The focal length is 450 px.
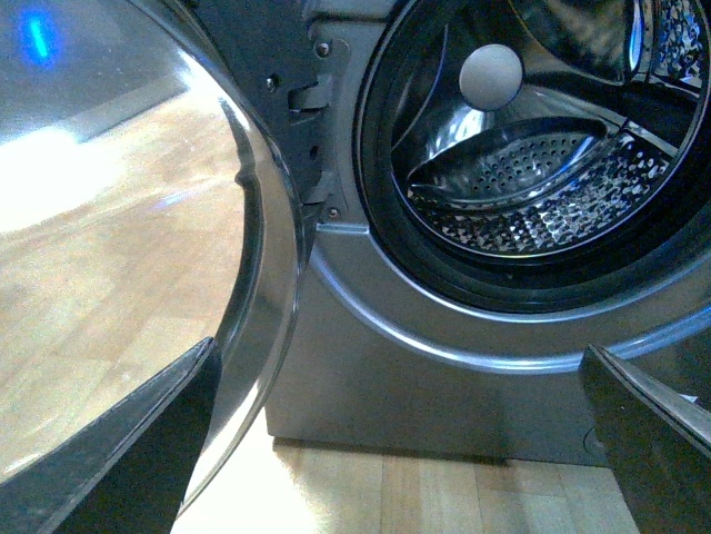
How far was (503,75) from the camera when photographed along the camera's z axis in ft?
2.586

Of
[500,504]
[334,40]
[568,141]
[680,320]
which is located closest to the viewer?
[334,40]

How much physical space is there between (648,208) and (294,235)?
440 mm

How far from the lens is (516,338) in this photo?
1.717ft

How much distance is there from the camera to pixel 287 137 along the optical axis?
0.338 metres

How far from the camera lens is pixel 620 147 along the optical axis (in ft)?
2.419

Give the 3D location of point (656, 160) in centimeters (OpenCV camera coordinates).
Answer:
(39.3, -14.7, 57.3)

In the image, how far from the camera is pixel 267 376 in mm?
301

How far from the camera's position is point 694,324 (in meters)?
0.482

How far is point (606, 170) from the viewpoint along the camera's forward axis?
71.8cm

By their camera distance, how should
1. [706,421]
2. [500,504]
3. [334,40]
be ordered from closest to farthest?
[706,421]
[334,40]
[500,504]

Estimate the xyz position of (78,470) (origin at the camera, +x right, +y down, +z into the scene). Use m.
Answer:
(-0.039, 0.028, 0.062)

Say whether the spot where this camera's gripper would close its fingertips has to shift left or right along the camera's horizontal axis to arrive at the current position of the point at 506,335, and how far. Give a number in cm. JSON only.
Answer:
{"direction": "right", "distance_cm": 16.9}

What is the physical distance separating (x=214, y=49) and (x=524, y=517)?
65.3 cm

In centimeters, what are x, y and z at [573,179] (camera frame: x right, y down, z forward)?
(37.7, -16.1, 75.9)

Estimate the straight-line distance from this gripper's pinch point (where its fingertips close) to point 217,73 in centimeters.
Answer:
15.1

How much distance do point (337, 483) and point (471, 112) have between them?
2.212 feet

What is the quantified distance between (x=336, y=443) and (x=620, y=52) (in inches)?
31.33

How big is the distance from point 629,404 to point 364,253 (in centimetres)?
39.9

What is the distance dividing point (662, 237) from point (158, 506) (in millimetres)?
537

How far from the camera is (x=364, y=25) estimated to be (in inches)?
13.82

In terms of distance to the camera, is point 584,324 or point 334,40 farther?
point 584,324

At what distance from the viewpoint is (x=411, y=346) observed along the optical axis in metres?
0.536

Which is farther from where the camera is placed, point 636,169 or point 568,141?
point 568,141

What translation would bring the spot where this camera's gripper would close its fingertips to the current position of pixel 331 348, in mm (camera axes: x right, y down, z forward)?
(-38, 72, 450)

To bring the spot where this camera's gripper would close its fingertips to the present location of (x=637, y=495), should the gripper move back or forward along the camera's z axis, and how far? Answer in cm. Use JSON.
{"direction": "back", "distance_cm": 2.1}

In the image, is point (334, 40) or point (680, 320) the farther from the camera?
point (680, 320)
